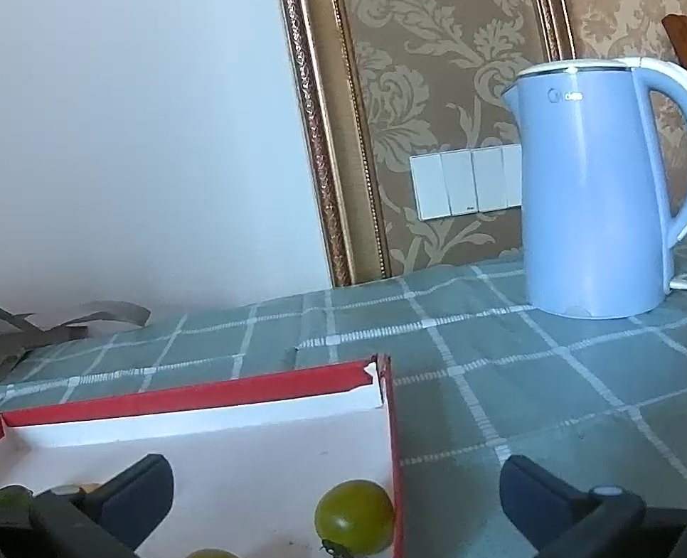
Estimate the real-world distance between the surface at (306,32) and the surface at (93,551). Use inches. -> 27.1
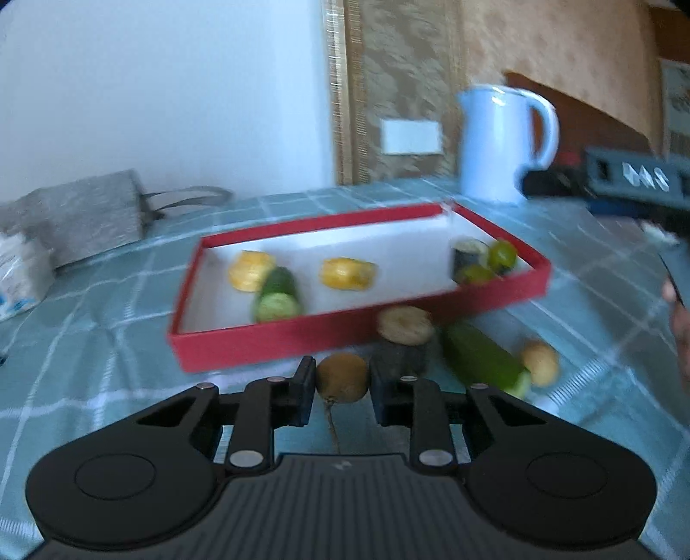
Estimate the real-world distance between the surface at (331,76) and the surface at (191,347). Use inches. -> 26.2
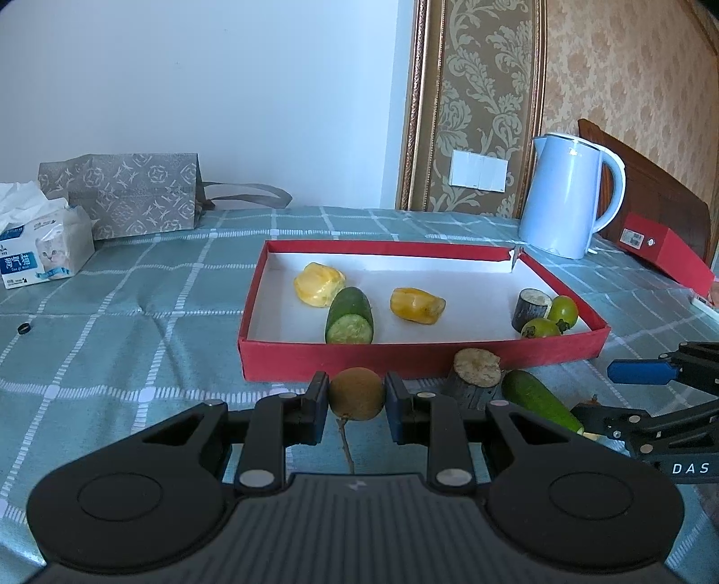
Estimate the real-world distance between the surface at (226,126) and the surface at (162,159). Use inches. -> 12.3
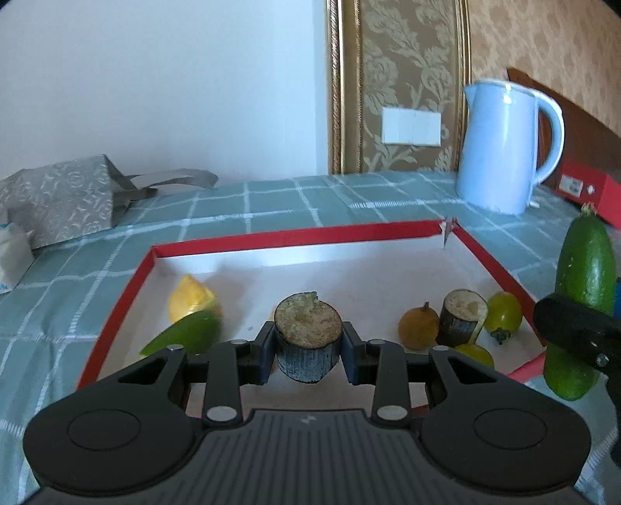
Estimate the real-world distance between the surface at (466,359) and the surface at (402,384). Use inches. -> 1.2
